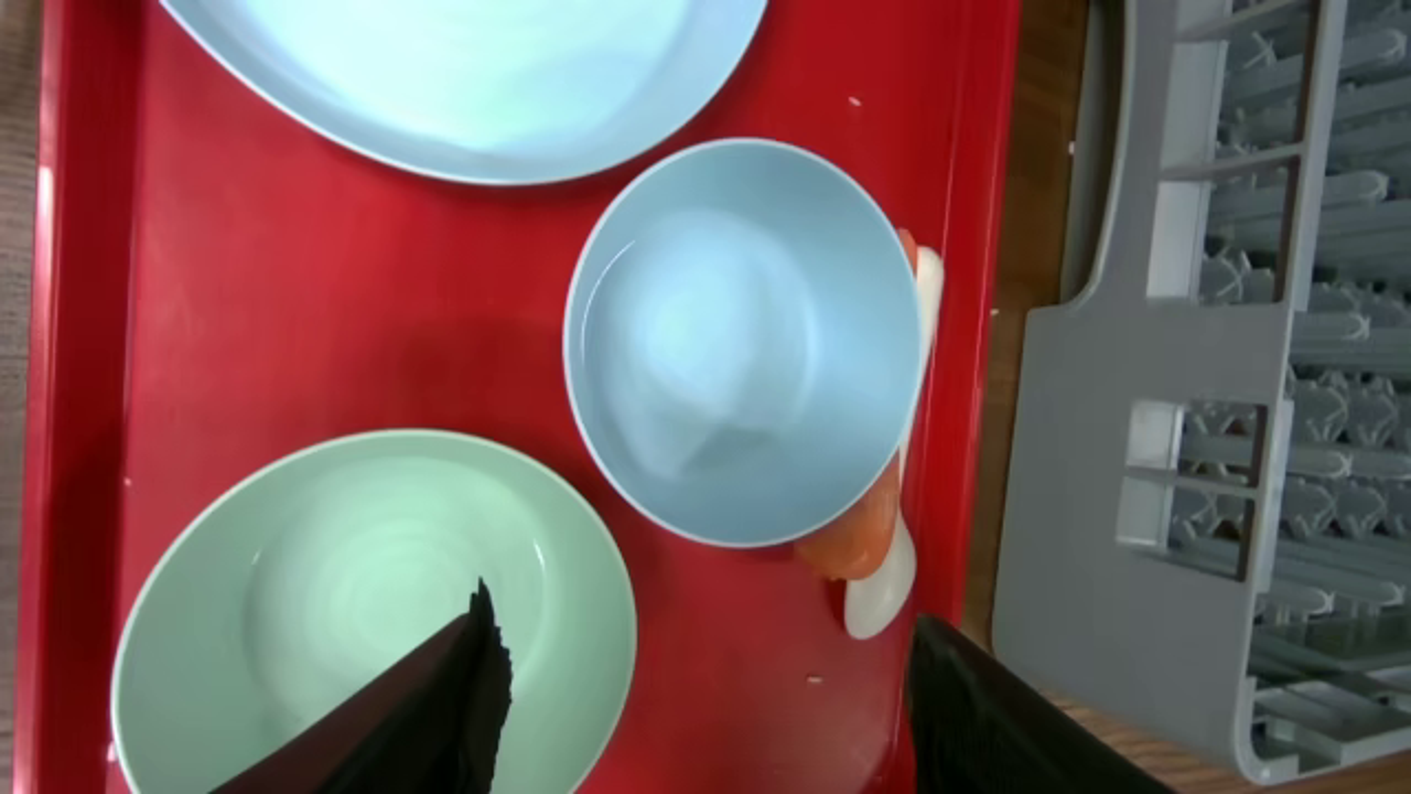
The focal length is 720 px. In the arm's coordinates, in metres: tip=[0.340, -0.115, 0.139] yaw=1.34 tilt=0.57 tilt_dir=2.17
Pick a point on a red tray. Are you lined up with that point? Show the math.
Red tray: at (296, 296)
Where the gripper would land: (533, 498)
Gap right in the image ≈ -0.063 m
Gap up in the image ≈ 0.057 m
Image right, in the arm's axes = (cos(yaw), sin(yaw)) = (cos(1.34), sin(1.34)) = (0.229, 0.973)
Image up, in the arm's axes = (-sin(yaw), cos(yaw)) = (-0.973, 0.229)
Move = gap right × image right + gap up × image up = -0.063 × (0.229, 0.973) + 0.057 × (-0.973, 0.229) = (-0.070, -0.048) m
New position = tip + move = (0.340, -0.115) + (-0.070, -0.048) = (0.270, -0.163) m
Distance to move = √((-0.070)² + (-0.048)²) = 0.085 m
Lined up (within 0.02 m)? 0.085 ≥ 0.02, so no
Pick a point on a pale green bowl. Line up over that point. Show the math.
Pale green bowl: at (331, 561)
Where the gripper would land: (533, 498)
Gap right in the image ≈ -0.055 m
Gap up in the image ≈ -0.020 m
Image right, in the arm's axes = (cos(yaw), sin(yaw)) = (cos(1.34), sin(1.34)) = (0.229, 0.973)
Image up, in the arm's axes = (-sin(yaw), cos(yaw)) = (-0.973, 0.229)
Move = gap right × image right + gap up × image up = -0.055 × (0.229, 0.973) + (-0.020) × (-0.973, 0.229) = (0.007, -0.058) m
New position = tip + move = (0.340, -0.115) + (0.007, -0.058) = (0.347, -0.173) m
Distance to move = √(0.007² + (-0.058)²) = 0.058 m
Already lined up (within 0.02 m)? 0.058 ≥ 0.02, so no
